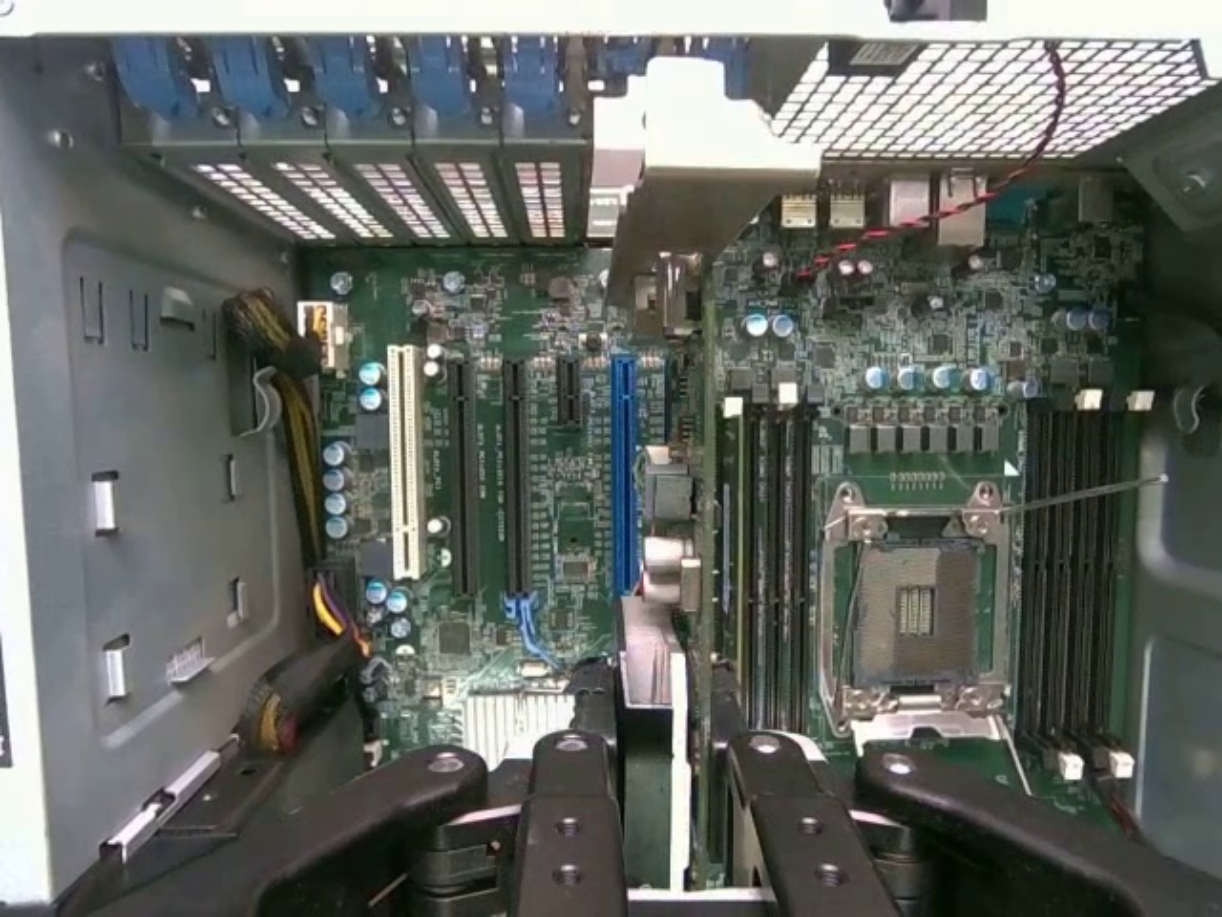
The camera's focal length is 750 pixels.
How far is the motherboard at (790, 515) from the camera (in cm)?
29.3
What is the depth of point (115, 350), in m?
0.17
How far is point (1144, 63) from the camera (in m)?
0.18
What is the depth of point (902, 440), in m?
0.29
